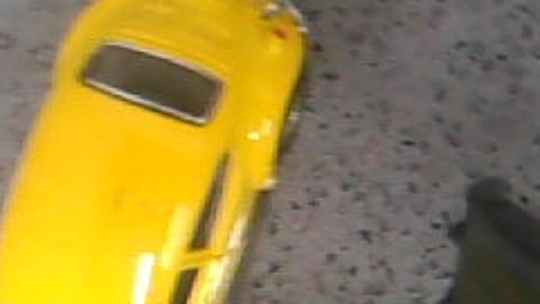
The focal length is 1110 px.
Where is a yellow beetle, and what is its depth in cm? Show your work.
Position in the image: (149, 158)
Endpoints: (10, 197), (238, 266)
Size in the image = √((238 - 10)² + (266 - 197)²) = 238 px
True size ≈ 4.2 cm
Distance = focal length · true size / size in the image = 1110 · 4.2 / 238 = 19.6 cm
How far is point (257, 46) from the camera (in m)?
0.19
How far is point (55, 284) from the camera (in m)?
0.18
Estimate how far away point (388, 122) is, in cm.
20.6
